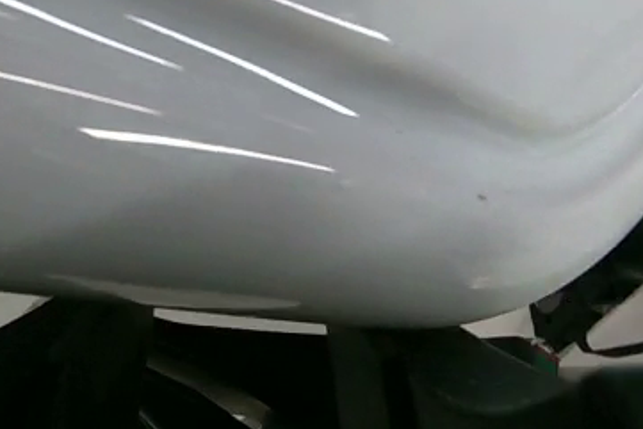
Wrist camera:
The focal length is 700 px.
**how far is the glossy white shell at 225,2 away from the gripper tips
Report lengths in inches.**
Estimated at 3.2 inches.

